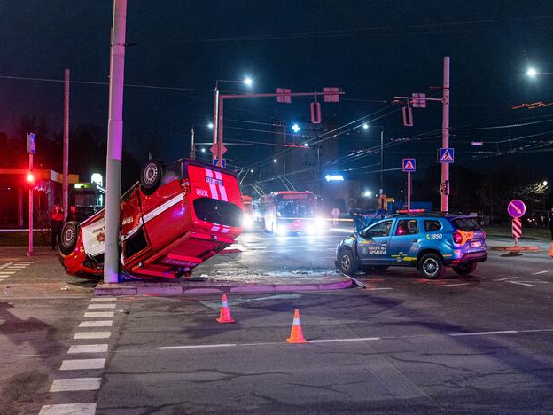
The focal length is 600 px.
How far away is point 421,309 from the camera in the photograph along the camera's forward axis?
1137 centimetres

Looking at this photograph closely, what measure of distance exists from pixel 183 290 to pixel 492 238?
28581mm

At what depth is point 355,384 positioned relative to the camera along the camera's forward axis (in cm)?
639

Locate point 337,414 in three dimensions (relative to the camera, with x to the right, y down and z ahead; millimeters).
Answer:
(541, 1849, 5421)

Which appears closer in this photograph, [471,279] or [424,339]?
[424,339]

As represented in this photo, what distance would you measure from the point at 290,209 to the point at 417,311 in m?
31.4

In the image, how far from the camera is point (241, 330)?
30.8ft

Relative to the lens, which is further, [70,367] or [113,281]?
[113,281]

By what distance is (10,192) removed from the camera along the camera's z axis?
140 ft

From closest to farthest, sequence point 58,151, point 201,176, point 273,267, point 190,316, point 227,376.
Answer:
point 227,376, point 190,316, point 201,176, point 273,267, point 58,151

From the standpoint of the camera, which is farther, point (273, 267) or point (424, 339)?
point (273, 267)

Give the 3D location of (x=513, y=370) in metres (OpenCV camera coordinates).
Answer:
(2.71, 1.86, 7.01)

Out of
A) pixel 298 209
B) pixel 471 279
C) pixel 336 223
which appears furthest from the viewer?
pixel 336 223

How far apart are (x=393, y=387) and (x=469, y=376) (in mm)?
1014

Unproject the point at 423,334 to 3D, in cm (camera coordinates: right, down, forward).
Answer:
(218, 189, 906)

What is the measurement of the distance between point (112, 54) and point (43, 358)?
28.4 feet

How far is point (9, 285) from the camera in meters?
14.6

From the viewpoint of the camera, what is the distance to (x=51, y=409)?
550 centimetres

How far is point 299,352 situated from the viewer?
788 centimetres

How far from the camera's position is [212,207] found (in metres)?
13.0

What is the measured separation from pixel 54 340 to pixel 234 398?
3.80m

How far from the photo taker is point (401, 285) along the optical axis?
15176 millimetres

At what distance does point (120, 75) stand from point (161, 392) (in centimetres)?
981
